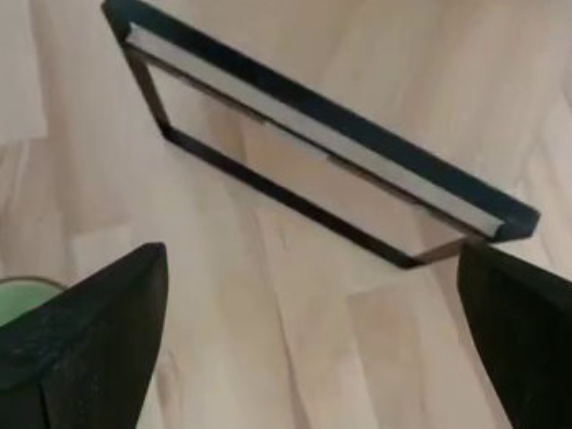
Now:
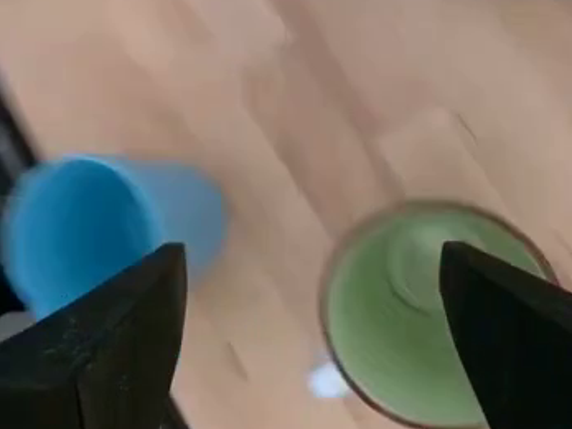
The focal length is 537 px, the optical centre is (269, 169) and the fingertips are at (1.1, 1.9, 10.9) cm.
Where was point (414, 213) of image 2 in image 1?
[36, 287]
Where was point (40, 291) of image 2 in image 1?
out of view
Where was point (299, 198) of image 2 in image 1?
out of view
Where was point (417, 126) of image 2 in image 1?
[106, 234]
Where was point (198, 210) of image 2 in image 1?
out of view
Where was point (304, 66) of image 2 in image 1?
[47, 159]
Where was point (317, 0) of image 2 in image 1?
[76, 117]
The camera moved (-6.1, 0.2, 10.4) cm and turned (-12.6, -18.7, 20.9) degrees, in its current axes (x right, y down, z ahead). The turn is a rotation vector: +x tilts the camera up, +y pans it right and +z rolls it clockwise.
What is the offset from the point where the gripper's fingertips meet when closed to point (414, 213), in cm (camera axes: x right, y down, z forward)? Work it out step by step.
Match in image 1: (36, 287)
Lens distortion: small
Corrected for the turn = (36, 287) rotated by (12.6, 18.7, -20.9) degrees = (256, 202)
Shift in x = 256 − 414 = -158 px
Pixels from centre = 256 − 269 = -13 px
Depth = (focal length × move right − pixels from centre × move ahead) ÷ shift = (537 × (-6.1) − (-13) × 10.4) ÷ (-158) = (-3275.7 − (-135.2)) ÷ (-158) = -3140.5 ÷ (-158) = 19.9 cm
Right of the camera = (x − centre x) × depth ÷ focal length = (414 − 269) × 19.9 ÷ 537 = 5.4 cm
Down from the camera = (y − centre y) × depth ÷ focal length = (213 − 169) × 19.9 ÷ 537 = 1.6 cm
Offset = (right, down, depth) − fingertips = (5.4, 1.6, 19.9) − (1.1, 1.9, 10.9) = (4.3, -0.3, 9.0) cm
Between the fingers? no
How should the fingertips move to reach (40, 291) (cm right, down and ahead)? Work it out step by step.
Match in image 1: out of view, so can't triangulate
Estimated depth ≈ 27.3 cm
Right of the camera = (x − centre x) × depth ÷ focal length = (40 − 269) × 27.3 ÷ 537 = -11.6 cm
Down from the camera = (y − centre y) × depth ÷ focal length = (291 − 169) × 27.3 ÷ 537 = 6.2 cm
Offset = (right, down, depth) − fingertips = (-11.6, 6.2, 27.3) − (1.1, 1.9, 10.9) = (-12.7, 4.3, 16.4) cm
Between the fingers? no
